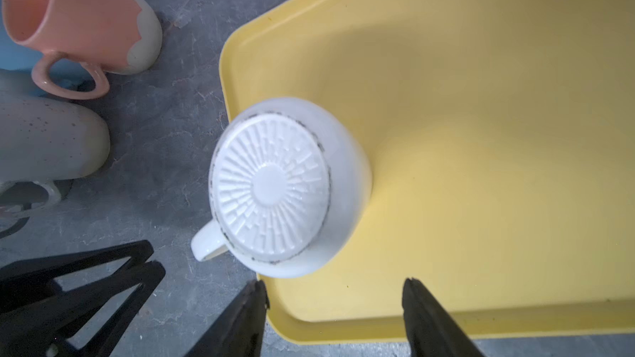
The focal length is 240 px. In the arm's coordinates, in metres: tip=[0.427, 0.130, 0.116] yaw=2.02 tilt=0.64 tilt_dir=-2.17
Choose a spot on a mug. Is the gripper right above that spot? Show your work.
Mug: pixel (72, 13)
Going straight down, the gripper lands at: (375, 232)
Gap right in the image ≈ -0.243 m
Gap up in the image ≈ 0.174 m
Image right, in the arm's axes = (cos(yaw), sin(yaw)) = (cos(2.02), sin(2.02)) = (-0.434, 0.901)
Image up, in the arm's axes = (-sin(yaw), cos(yaw)) = (-0.901, -0.434)
Move = gap right × image right + gap up × image up = -0.243 × (-0.434, 0.901) + 0.174 × (-0.901, -0.434) = (-0.051, -0.294) m
New position = tip + move = (0.427, 0.130) + (-0.051, -0.294) = (0.376, -0.164) m
Length of the move = √((-0.051)² + (-0.294)²) = 0.298 m
Lined up (within 0.02 m)? 0.298 ≥ 0.02, so no
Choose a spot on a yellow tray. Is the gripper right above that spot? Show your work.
Yellow tray: pixel (503, 89)
Going straight down, the gripper lands at: (375, 232)
Gap right in the image ≈ 0.090 m
Gap up in the image ≈ 0.097 m
Image right, in the arm's axes = (cos(yaw), sin(yaw)) = (cos(2.02), sin(2.02)) = (-0.434, 0.901)
Image up, in the arm's axes = (-sin(yaw), cos(yaw)) = (-0.901, -0.434)
Move = gap right × image right + gap up × image up = 0.090 × (-0.434, 0.901) + 0.097 × (-0.901, -0.434) = (-0.126, 0.039) m
New position = tip + move = (0.427, 0.130) + (-0.126, 0.039) = (0.301, 0.169) m
Length of the move = √((-0.126)² + 0.039²) = 0.132 m
Lined up (within 0.02 m)? 0.132 ≥ 0.02, so no
